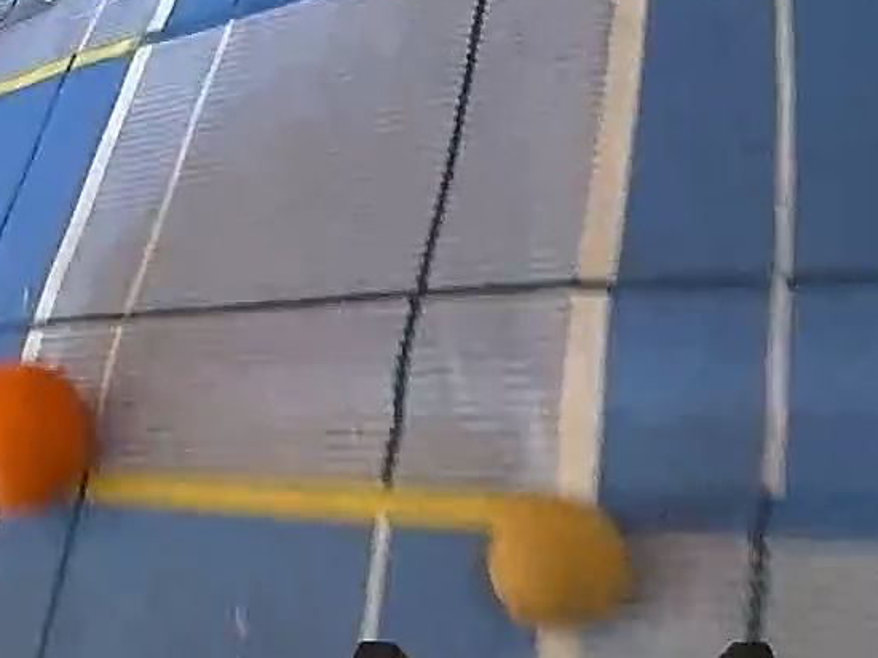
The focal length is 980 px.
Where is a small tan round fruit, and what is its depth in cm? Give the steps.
Pixel: (559, 562)
Edges: (487, 562), (629, 562)
Size in pixels = 629 - 487 = 142 px
Real size: about 2.5 cm
Depth = focal length * real size / size in pixels = 980 * 2.5 / 142 = 17.3 cm
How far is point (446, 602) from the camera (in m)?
0.186
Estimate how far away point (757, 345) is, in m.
0.183
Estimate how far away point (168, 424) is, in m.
0.229
